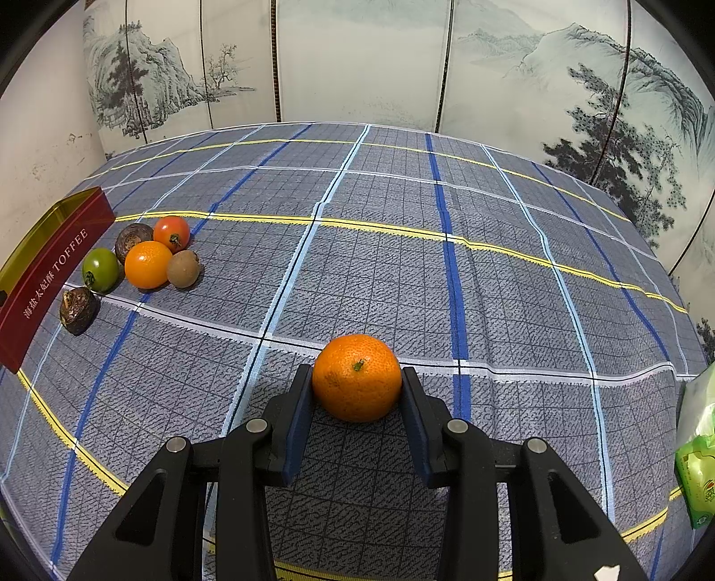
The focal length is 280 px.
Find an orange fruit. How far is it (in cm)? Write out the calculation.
Pixel: (356, 372)
Endpoints: (312, 378), (401, 378)
Size in pixels = 401 − 312 = 89 px
Actual size ≈ 3.5 cm
Depth = focal length × actual size / size in pixels = 280 × 3.5 / 89 = 11.0 cm
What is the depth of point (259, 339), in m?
0.140
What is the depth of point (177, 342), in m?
0.136
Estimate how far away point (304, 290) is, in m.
0.164
